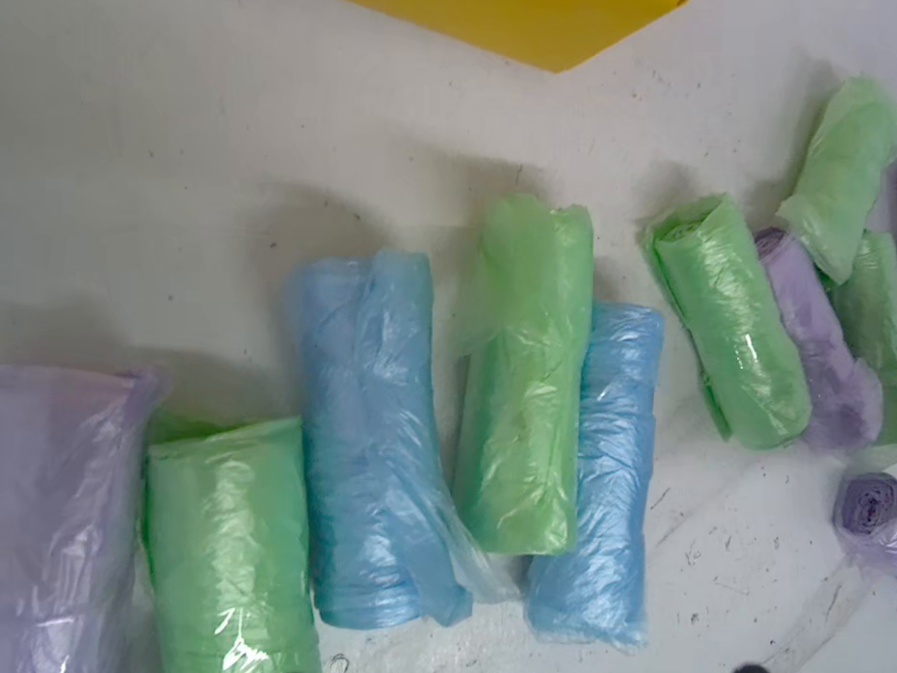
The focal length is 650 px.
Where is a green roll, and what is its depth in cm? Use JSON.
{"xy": [704, 258], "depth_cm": 26.0}
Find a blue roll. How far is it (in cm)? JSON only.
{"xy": [589, 583], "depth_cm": 22.3}
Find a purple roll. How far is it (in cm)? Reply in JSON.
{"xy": [43, 463], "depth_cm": 14.1}
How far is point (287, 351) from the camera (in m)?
0.196
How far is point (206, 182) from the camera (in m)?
0.184
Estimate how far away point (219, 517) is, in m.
0.156
